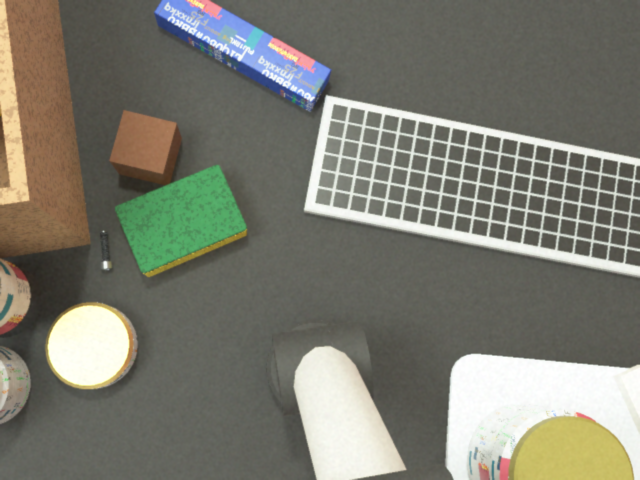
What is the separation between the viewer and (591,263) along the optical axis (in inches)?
32.85

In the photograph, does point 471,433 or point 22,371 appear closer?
point 471,433

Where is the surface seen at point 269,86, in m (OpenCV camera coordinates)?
(-0.055, -0.167, 0.844)

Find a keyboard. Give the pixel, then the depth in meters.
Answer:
[476,186], 0.838 meters

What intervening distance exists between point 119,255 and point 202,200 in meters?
0.109

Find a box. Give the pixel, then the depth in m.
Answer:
(245, 49), 0.821 m

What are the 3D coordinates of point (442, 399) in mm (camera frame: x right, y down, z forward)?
(129, 168, 813)

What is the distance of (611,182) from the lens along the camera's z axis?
848mm

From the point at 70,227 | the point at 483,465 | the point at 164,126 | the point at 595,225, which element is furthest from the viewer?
the point at 595,225

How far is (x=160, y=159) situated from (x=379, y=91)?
256 mm

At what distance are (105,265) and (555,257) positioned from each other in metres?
0.475

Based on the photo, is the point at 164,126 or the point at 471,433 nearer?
the point at 471,433

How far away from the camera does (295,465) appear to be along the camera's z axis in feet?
2.594

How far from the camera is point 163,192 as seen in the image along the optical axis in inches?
30.93

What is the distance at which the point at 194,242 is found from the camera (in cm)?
78.0

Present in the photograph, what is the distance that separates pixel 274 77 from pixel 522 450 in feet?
1.595

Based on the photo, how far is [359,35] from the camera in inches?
34.25

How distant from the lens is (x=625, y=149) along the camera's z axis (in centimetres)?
87.3

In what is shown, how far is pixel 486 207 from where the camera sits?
832 millimetres
